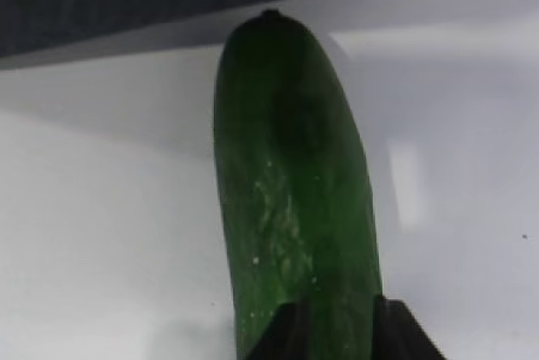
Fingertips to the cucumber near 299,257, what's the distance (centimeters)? 1.8 cm
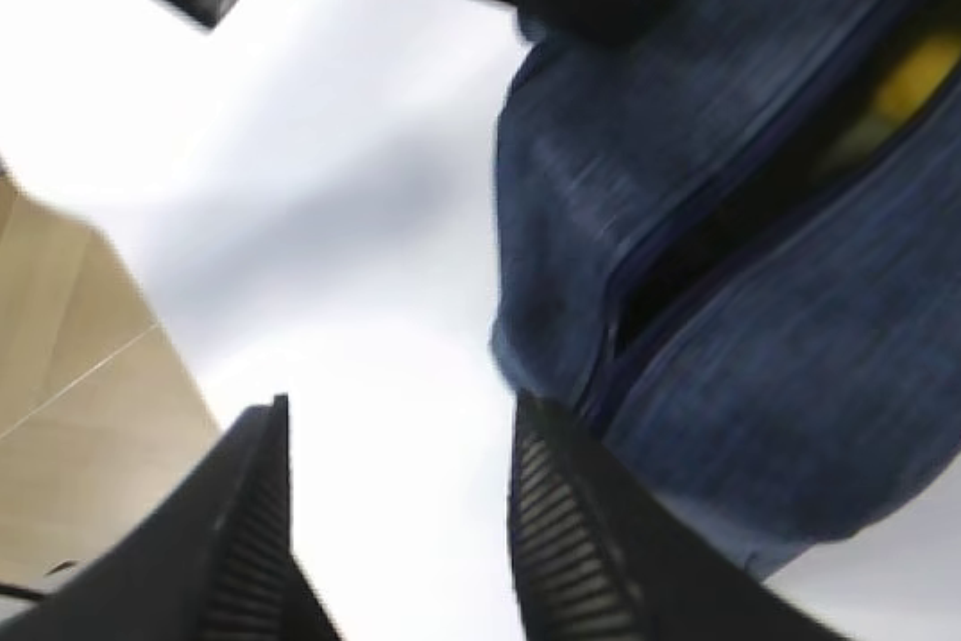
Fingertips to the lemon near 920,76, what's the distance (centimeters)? 12.0 cm
